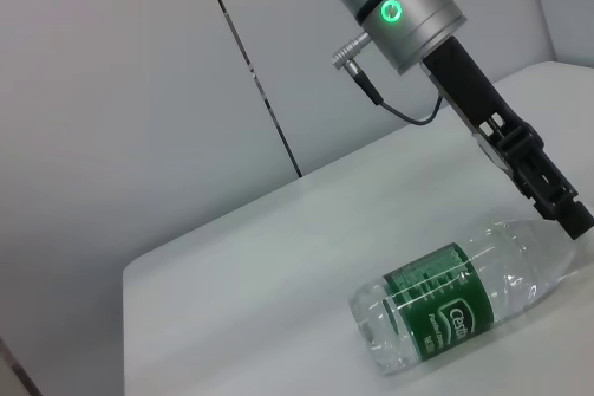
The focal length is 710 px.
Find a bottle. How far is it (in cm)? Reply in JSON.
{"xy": [417, 311], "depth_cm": 44.9}
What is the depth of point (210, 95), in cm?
85.4
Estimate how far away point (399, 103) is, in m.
0.924
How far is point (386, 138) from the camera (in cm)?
90.2
